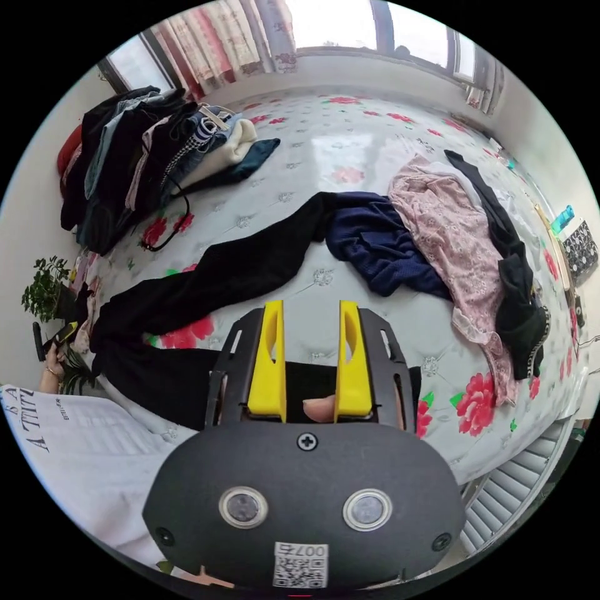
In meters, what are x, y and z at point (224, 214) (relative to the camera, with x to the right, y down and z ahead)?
(-0.204, -0.246, 0.413)

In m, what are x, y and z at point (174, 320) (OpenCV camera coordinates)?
(-0.286, 0.035, 0.339)

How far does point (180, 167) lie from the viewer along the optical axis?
357 millimetres

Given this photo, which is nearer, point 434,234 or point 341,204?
point 434,234

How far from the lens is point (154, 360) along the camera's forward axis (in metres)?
0.33

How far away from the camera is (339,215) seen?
1.086 feet

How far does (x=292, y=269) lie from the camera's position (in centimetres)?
32.6

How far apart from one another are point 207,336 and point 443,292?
1.569ft

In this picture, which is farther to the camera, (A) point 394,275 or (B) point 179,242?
(B) point 179,242

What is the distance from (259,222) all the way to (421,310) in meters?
0.39

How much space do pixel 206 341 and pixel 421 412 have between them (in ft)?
1.42

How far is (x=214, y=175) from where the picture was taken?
433 millimetres

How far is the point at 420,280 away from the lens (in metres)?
0.27

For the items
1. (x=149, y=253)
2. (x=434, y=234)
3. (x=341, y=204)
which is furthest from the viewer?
(x=149, y=253)

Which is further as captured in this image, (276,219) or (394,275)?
(276,219)

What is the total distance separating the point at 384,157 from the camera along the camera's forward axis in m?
0.40

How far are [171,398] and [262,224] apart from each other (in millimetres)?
450

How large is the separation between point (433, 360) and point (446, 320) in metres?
0.08

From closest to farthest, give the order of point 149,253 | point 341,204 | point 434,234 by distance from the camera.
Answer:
point 434,234 → point 341,204 → point 149,253

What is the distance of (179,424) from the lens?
27.7 cm

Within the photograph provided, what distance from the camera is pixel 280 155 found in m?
0.46

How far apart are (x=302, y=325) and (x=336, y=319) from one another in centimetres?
6.0

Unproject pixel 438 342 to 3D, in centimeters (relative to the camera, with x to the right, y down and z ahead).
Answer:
(25.5, 6.9, 25.9)
